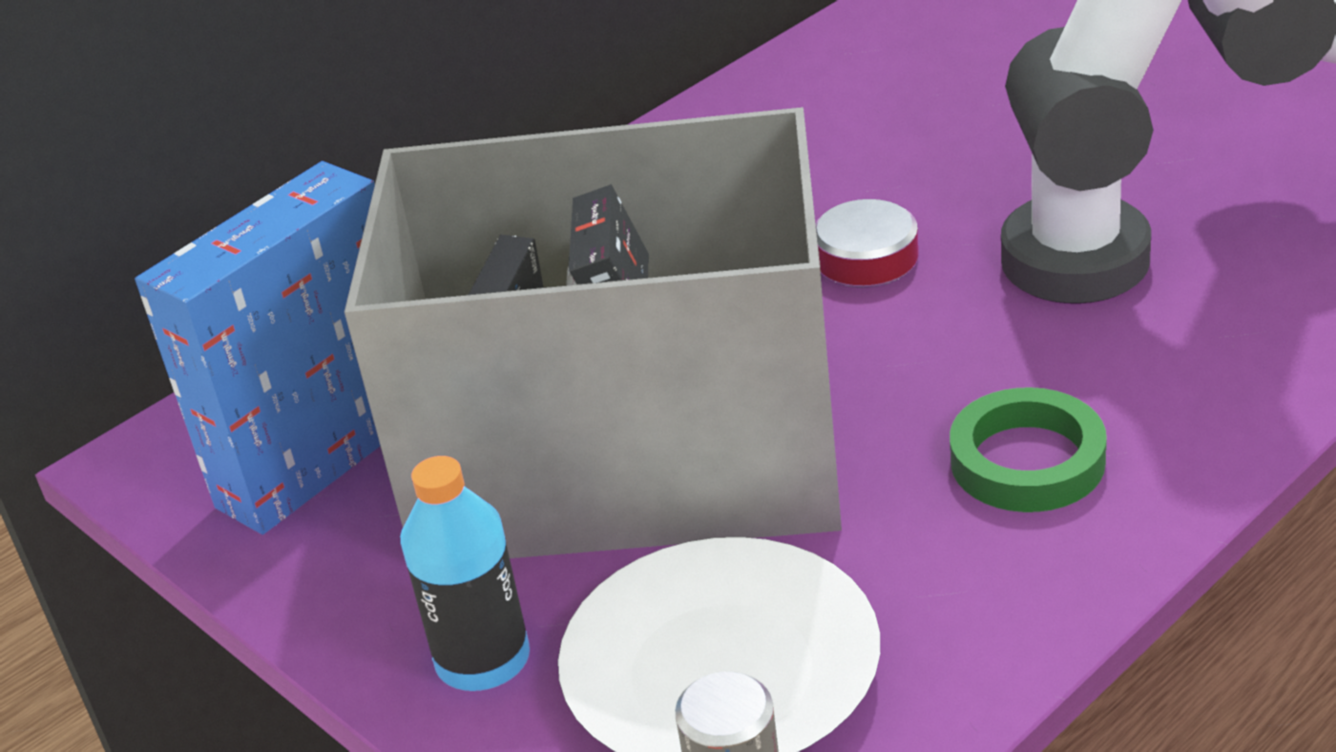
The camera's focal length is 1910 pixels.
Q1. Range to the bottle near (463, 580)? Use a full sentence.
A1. By my estimate, the bottle near (463, 580) is 1.2 m from the camera.

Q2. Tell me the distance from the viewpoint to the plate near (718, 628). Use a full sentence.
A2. The depth of the plate near (718, 628) is 1.2 m.

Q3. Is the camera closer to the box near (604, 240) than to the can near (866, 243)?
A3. Yes.

